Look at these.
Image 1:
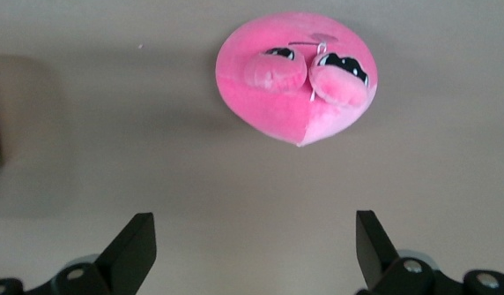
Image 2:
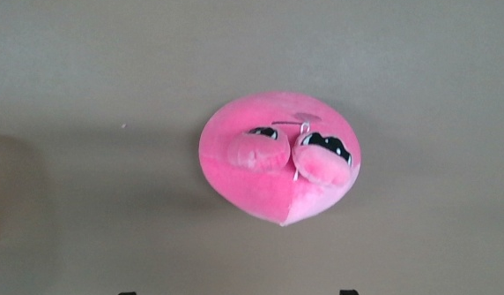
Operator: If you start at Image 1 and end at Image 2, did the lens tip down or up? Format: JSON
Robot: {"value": "up"}
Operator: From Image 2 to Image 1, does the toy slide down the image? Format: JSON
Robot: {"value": "no"}
